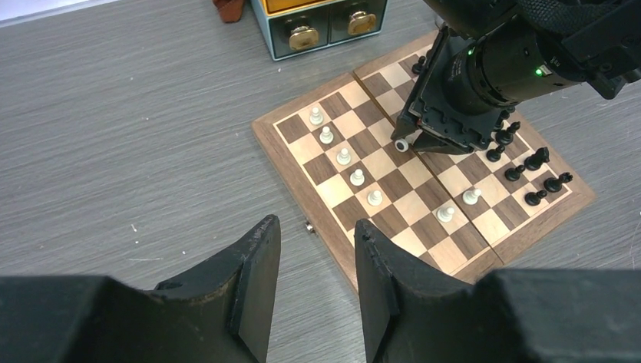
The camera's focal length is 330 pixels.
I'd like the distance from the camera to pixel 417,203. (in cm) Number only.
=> 36.2
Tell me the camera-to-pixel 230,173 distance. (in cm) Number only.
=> 40.2
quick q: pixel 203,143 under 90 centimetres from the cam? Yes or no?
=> yes
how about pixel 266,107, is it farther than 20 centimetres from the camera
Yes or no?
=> yes
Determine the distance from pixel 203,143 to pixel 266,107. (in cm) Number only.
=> 9.4
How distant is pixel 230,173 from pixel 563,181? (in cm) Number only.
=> 37.2
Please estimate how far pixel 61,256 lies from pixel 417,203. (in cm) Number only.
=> 39.7
